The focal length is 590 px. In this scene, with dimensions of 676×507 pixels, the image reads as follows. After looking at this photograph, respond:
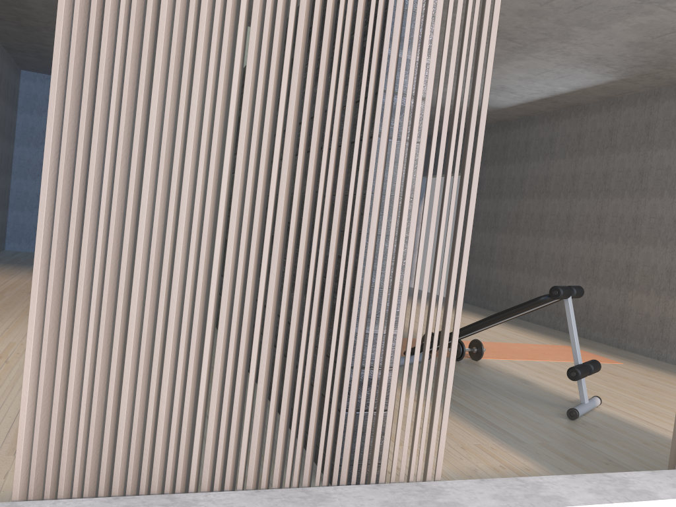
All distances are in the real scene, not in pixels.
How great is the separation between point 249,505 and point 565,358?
4511 mm

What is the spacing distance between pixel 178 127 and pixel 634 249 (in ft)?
19.6

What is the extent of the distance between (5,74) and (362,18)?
8.05 m

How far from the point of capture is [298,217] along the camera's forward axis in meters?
1.51

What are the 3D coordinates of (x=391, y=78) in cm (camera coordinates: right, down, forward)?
(14, -46, 154)

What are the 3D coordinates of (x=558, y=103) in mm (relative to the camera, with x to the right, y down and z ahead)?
(2703, -1844, 7188)

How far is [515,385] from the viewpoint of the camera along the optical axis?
4.04 metres

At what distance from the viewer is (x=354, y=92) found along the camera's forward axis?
5.00 ft

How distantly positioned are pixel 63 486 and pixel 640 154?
21.1ft

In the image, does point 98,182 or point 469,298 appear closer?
point 98,182

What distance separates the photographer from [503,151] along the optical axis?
8542mm

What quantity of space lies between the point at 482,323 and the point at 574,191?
4026 millimetres

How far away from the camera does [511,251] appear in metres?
8.15

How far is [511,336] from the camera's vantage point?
626 centimetres

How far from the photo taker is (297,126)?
150 centimetres

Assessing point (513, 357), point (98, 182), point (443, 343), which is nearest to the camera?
point (98, 182)

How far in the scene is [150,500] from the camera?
137cm

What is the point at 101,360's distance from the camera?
135 cm

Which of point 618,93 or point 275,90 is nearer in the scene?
point 275,90

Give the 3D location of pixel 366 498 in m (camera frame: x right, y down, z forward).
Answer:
(0.07, 0.63, 1.50)

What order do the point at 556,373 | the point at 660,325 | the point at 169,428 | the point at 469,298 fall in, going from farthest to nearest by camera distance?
the point at 469,298
the point at 660,325
the point at 556,373
the point at 169,428

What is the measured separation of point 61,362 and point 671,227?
5.99 meters

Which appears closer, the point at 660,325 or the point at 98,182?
the point at 98,182
